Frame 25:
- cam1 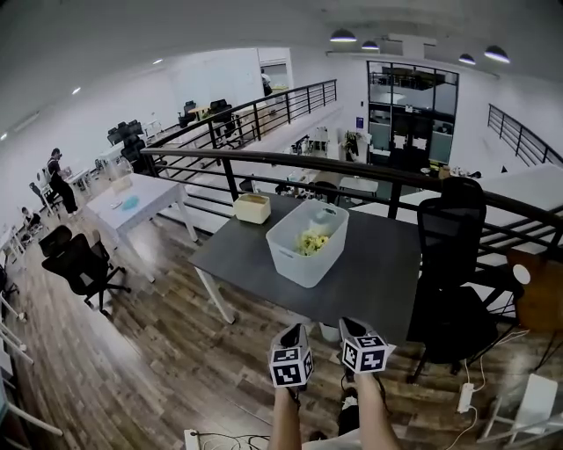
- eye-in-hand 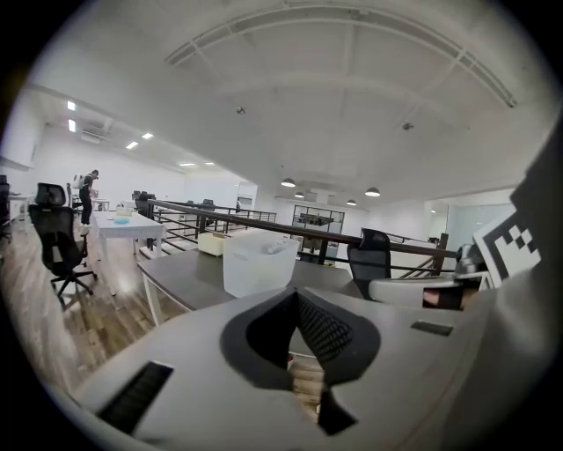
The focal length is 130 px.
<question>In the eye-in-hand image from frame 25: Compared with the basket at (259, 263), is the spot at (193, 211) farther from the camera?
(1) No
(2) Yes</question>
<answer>2</answer>
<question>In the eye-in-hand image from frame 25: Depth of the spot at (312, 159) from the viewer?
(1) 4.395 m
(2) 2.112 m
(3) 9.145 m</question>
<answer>1</answer>
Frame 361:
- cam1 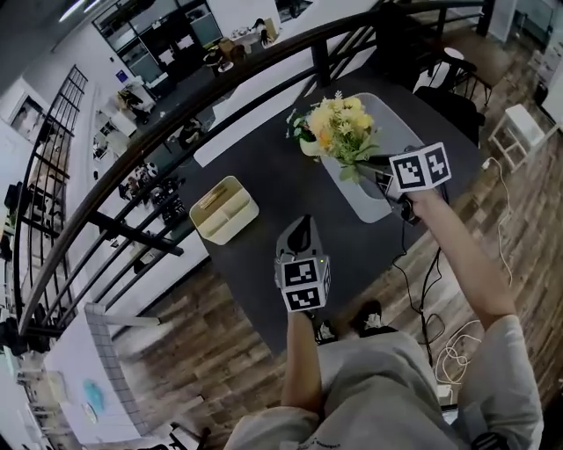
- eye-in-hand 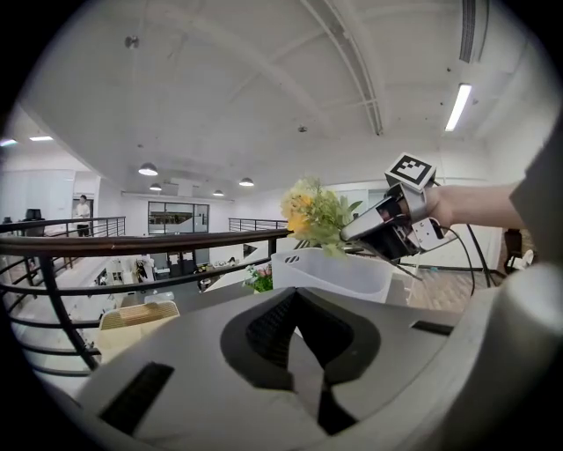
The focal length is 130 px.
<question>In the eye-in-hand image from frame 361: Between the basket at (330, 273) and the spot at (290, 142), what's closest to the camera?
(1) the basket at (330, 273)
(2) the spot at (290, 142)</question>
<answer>1</answer>
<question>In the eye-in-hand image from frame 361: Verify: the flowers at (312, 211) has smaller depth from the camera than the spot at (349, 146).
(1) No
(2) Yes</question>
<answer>2</answer>
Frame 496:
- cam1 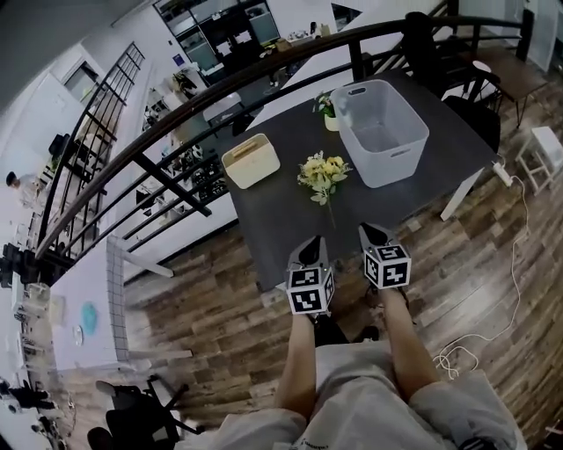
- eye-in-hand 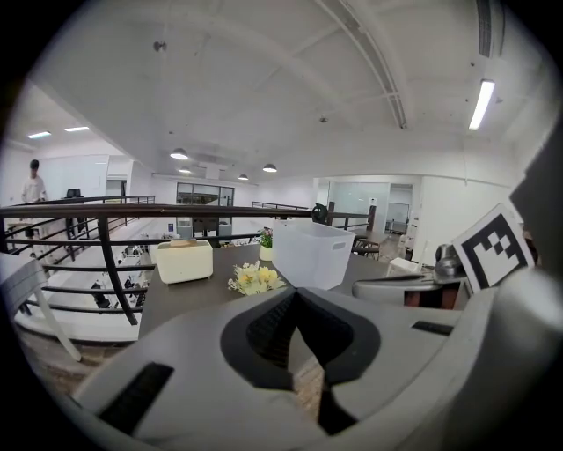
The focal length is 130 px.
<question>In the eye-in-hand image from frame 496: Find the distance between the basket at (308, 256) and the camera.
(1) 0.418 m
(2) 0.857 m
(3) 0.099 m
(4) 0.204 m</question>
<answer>1</answer>
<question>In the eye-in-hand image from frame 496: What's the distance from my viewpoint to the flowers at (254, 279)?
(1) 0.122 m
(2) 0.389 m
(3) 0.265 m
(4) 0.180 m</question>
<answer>2</answer>
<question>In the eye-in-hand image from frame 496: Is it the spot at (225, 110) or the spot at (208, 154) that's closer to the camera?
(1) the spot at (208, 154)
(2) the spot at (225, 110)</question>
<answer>2</answer>
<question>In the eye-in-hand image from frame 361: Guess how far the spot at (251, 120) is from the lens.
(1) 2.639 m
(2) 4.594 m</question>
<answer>1</answer>
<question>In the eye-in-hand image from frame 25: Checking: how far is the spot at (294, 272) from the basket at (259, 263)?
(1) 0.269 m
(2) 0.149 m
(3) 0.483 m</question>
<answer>3</answer>
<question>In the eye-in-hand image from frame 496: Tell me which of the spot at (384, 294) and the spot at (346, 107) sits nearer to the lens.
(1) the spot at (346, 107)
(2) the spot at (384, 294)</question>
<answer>2</answer>
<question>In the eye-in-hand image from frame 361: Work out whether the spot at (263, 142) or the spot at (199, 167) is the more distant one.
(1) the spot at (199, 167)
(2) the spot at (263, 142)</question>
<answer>1</answer>
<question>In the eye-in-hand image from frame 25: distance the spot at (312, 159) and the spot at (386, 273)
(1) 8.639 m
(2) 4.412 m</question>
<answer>2</answer>
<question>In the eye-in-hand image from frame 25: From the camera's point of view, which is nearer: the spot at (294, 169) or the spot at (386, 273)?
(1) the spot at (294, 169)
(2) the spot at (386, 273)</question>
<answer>2</answer>
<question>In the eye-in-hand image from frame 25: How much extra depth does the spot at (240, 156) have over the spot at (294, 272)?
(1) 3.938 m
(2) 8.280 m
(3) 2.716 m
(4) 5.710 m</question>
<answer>3</answer>
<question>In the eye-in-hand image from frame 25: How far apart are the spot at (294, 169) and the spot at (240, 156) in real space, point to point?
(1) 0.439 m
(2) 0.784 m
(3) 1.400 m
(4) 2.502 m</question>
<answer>4</answer>
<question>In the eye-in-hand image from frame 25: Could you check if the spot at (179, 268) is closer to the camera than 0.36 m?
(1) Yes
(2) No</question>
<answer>2</answer>
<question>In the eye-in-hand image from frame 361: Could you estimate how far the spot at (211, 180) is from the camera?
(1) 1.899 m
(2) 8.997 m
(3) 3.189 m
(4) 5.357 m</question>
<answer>4</answer>
